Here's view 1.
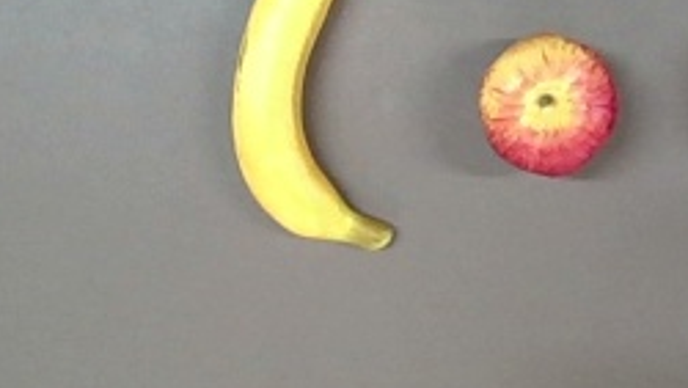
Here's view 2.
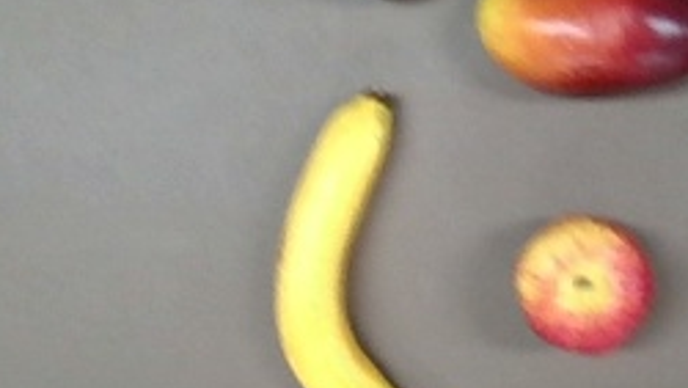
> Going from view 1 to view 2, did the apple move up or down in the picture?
down
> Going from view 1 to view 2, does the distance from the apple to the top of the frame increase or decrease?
increase
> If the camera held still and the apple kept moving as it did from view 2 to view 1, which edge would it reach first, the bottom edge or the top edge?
the top edge
